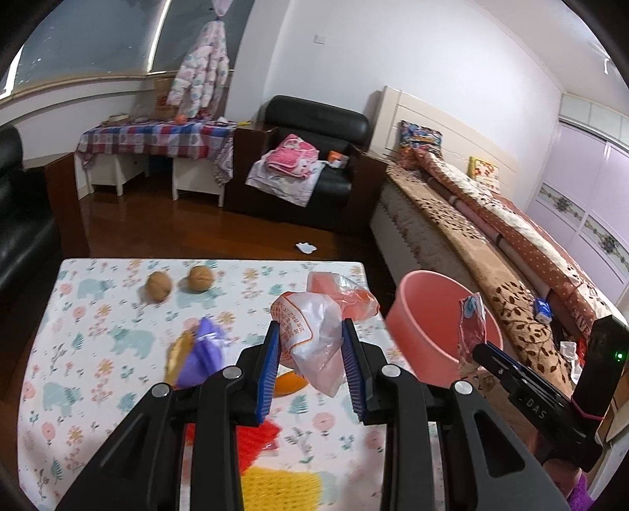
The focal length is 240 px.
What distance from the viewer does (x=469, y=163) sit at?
1780 mm

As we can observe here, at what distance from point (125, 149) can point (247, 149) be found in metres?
0.903

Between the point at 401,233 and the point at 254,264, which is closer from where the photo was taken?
the point at 254,264

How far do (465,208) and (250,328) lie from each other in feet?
3.758

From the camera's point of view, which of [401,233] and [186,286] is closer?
[186,286]

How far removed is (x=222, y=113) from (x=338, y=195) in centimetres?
124.5

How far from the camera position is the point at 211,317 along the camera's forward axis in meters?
0.277

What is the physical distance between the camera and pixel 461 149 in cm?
171.0

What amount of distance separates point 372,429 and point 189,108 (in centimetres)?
181.0

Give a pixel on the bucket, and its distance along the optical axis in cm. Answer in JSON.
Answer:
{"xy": [425, 315], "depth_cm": 45.8}

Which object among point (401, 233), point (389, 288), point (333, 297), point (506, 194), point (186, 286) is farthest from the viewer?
point (506, 194)

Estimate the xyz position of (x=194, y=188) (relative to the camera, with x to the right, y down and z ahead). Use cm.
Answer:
(-79.2, -52.1, 142.0)

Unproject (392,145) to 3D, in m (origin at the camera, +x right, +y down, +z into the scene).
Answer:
(0.652, -0.986, 1.724)

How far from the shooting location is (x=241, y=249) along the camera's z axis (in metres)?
1.214

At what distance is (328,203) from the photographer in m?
1.404

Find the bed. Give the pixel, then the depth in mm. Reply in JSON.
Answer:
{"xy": [491, 236], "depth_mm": 800}

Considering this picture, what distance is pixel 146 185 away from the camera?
1.547 metres

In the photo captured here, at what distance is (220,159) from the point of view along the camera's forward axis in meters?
1.238

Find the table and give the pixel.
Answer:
(98,354)

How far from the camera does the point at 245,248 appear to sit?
1221 millimetres
